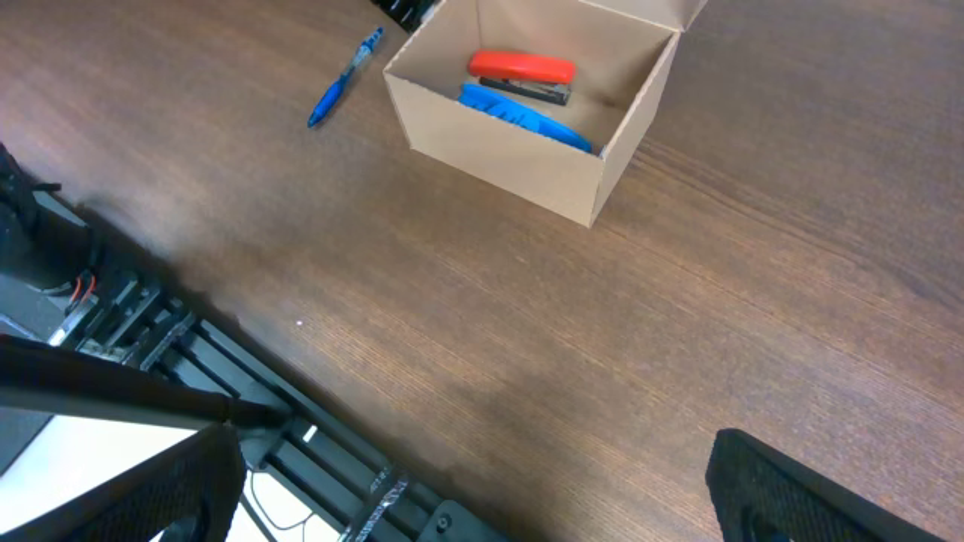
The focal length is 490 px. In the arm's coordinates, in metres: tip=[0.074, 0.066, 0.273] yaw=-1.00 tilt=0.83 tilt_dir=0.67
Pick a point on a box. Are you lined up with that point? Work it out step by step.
Box: pixel (610, 35)
Spot straight below the gripper: (520, 467)
Offset right in the image: about 0.088 m
Offset up in the image: about 0.335 m
Image right, in the arm's axes = (cos(yaw), sin(yaw)) = (cos(-1.00), sin(-1.00)) = (0.540, -0.841)
Image up, in the arm's axes = (-sin(yaw), cos(yaw)) = (0.841, 0.540)
Move = offset right * image right + offset up * image up = 0.088 * (0.540, -0.841) + 0.335 * (0.841, 0.540) = (0.329, 0.107) m
Goal = tip + move = (0.074, 0.066) + (0.329, 0.107) = (0.403, 0.173) m
Distance to move = sqrt(0.329^2 + 0.107^2) = 0.346 m
Lined up (within 0.02 m)? 0.346 >= 0.02, so no
